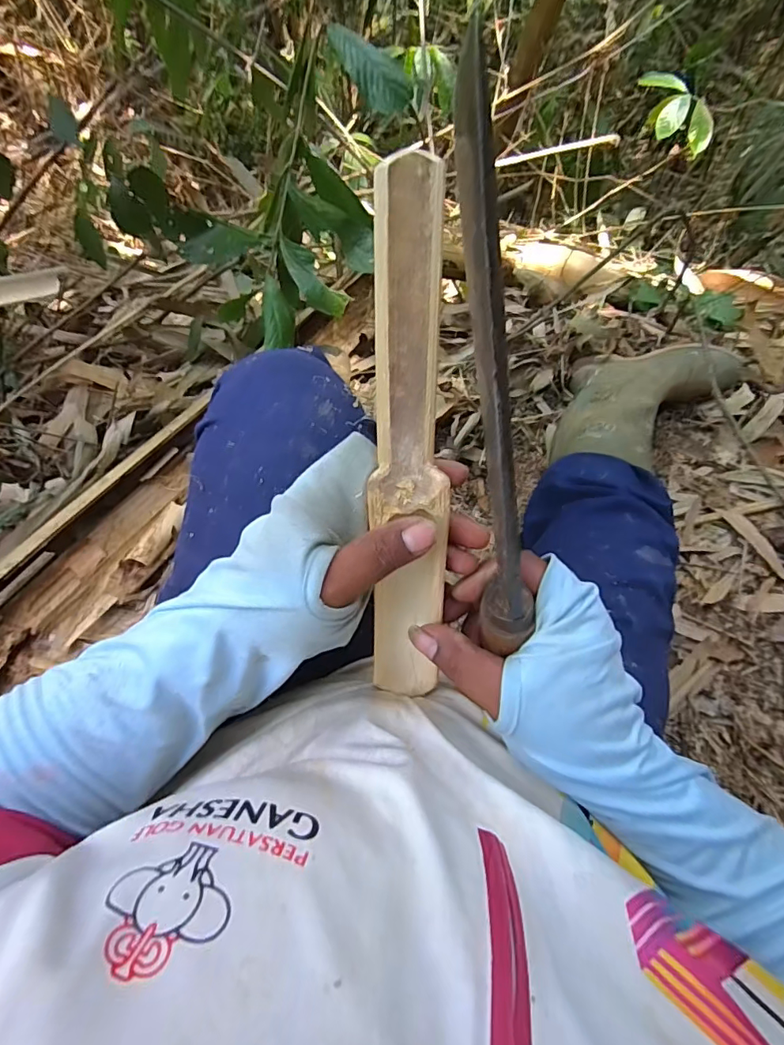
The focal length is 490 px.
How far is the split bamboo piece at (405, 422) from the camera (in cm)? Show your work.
Edge pixels: (409, 149), (409, 695)
Actual size ~ 28.3 cm
Size in the image = 695 - 149 = 546 px
Distance from the camera = focal length * actual size / size in the image = 490 * 28.3 / 546 = 25.4 cm
